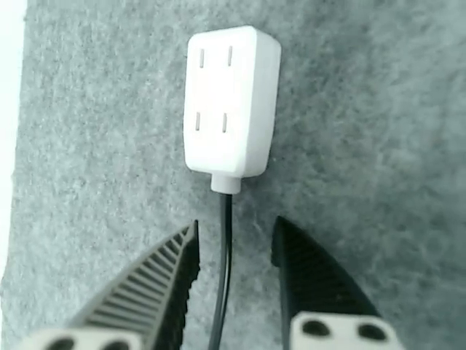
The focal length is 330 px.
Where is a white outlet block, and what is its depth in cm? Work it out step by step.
Location: (231, 103)
Endpoints: (224, 193), (236, 27)
Size in the image = √((236 − 224)² + (193 − 27)²) = 166 px
Physical size ≈ 6.0 cm
Depth = focal length × physical size / size in the image = 330 × 6.0 / 166 = 11.9 cm
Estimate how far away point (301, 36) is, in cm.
12.1
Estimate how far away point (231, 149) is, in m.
0.120
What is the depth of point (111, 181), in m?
0.204
